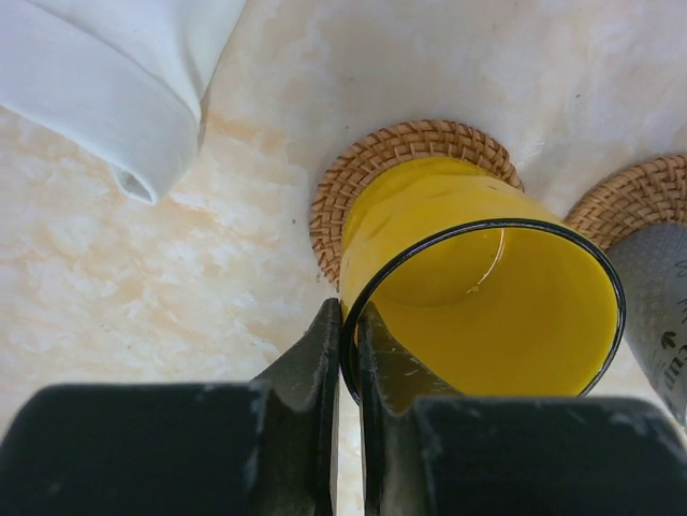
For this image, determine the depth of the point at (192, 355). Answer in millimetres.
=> About 258 millimetres.
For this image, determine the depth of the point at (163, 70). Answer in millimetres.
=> About 166 millimetres.
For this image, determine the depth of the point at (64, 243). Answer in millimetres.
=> About 226 millimetres.
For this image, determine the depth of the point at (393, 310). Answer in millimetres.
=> About 207 millimetres.
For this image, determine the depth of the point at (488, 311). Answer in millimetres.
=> About 192 millimetres.
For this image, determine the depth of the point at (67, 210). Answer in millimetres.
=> About 217 millimetres.
